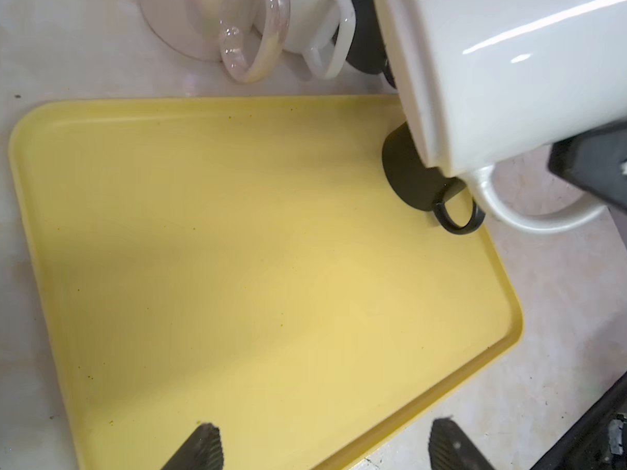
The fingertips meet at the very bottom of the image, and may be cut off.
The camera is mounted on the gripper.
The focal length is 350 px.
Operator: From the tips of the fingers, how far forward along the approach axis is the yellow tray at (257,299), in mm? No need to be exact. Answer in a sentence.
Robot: The yellow tray at (257,299) is 148 mm ahead.
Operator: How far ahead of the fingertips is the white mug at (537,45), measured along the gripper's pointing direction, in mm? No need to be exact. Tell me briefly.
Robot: 42 mm from the fingertips.
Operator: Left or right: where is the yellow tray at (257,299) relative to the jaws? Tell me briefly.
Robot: Confirmed: left.
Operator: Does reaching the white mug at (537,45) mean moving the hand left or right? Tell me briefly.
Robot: Right, I think.
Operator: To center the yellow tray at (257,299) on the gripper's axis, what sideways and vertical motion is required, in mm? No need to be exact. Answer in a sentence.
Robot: The gripper should go 45 mm left and 55 mm down.
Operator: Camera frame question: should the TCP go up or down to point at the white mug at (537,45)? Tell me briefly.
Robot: Up, in the image.
